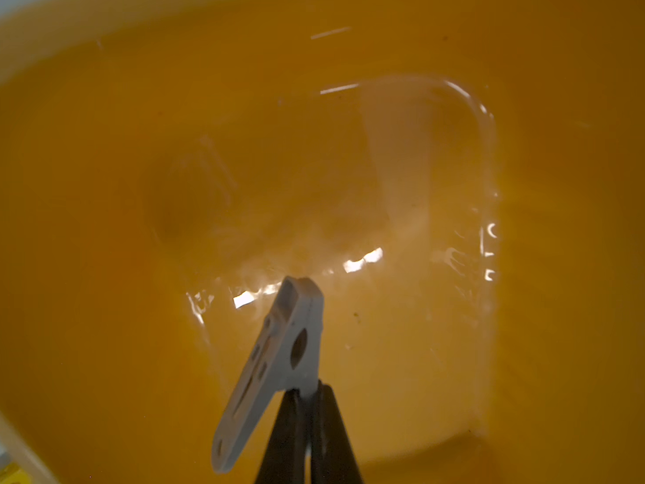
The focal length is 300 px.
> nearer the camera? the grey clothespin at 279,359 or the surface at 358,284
The grey clothespin at 279,359
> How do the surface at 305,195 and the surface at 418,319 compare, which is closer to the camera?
The surface at 305,195
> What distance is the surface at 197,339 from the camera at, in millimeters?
135 millimeters
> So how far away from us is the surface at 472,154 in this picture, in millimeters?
120 millimeters
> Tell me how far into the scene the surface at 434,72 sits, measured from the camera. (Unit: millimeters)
106 millimeters
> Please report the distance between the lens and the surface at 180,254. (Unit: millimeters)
121 millimeters
